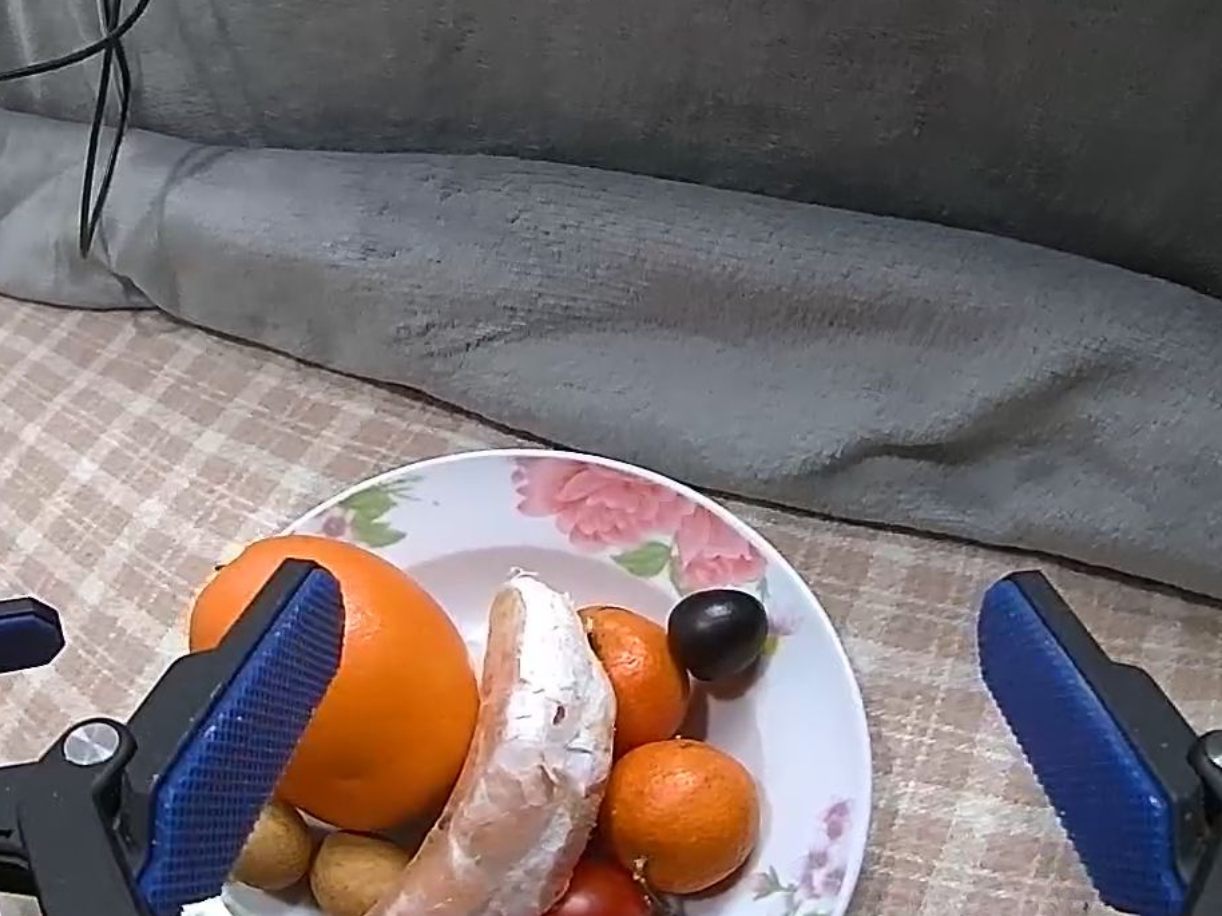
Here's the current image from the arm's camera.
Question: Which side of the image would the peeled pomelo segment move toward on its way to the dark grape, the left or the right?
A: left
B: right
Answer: B

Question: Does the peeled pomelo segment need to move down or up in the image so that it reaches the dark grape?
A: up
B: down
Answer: A

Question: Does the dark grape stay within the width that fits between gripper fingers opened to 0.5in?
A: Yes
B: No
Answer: B

